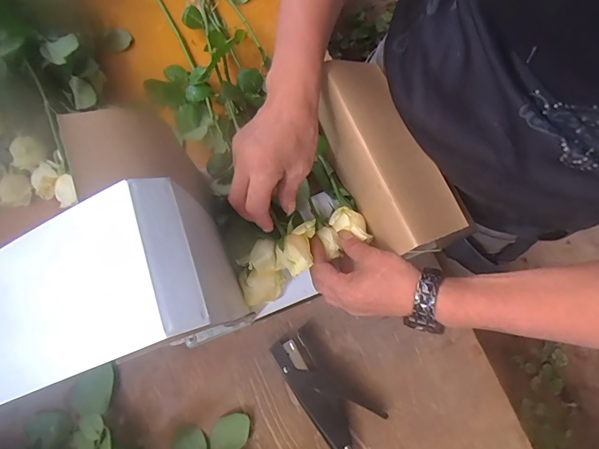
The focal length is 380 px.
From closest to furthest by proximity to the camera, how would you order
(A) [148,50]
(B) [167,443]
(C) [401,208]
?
(C) [401,208] → (B) [167,443] → (A) [148,50]

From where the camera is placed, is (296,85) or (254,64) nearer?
(296,85)

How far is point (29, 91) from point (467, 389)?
694mm

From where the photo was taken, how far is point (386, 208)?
14.96 inches

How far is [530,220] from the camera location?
1.282ft

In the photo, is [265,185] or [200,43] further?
[200,43]

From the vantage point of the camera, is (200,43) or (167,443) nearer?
(167,443)

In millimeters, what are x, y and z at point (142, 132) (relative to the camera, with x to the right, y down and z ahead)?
(-157, -93, 378)

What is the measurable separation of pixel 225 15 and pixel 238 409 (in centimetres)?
57.1

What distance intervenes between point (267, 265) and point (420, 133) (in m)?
0.22

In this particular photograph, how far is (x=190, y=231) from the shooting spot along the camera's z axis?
0.44 metres

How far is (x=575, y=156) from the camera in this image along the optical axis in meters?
0.26

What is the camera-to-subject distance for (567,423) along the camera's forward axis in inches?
45.02

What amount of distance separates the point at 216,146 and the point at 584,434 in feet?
4.31

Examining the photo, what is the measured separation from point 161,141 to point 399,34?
28.0 cm

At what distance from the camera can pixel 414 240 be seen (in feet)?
1.16

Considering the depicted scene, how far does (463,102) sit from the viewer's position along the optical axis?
31.5 centimetres

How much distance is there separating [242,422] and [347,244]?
0.795 feet

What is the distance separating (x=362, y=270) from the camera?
1.354 ft

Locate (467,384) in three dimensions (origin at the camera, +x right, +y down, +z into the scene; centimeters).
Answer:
(21.1, 19.9, 49.8)

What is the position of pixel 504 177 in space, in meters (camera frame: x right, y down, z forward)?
(0.170, -0.040, 0.318)

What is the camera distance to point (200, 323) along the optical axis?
0.28 meters

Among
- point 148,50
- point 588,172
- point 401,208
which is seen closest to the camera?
point 588,172
